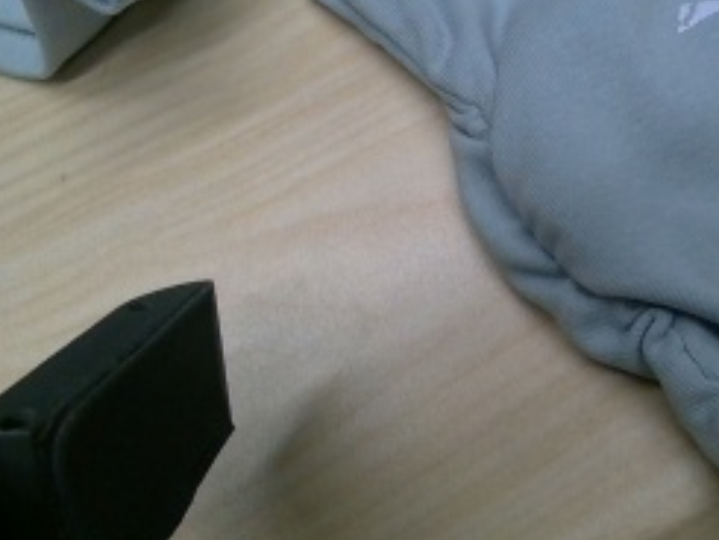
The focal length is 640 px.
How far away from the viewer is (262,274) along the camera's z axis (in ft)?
0.40

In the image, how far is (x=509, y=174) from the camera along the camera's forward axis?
9.8 cm

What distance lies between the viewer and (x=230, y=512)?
107 mm

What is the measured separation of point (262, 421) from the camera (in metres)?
0.11

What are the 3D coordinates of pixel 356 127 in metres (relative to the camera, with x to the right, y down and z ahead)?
(0.000, -0.028, 0.129)

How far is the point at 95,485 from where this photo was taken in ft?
0.22

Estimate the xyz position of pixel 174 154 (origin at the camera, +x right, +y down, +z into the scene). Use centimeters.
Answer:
(-3.7, -2.4, 13.8)

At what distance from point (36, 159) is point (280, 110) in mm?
53

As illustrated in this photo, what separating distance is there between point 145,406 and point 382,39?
3.30 inches

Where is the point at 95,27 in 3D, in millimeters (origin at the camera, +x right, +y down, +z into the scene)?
(-57, -53, 150)

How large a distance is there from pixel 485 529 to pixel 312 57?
3.92 inches

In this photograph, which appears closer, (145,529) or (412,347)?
(145,529)

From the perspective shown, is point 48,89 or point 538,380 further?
point 48,89

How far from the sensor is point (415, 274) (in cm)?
11.4

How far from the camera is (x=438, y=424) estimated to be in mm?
103

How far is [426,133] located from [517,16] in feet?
0.09

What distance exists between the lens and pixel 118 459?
7.1cm

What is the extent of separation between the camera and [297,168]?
129mm

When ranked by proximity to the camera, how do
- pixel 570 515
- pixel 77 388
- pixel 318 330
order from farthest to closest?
pixel 318 330, pixel 570 515, pixel 77 388

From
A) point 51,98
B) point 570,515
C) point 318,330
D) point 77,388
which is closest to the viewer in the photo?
point 77,388
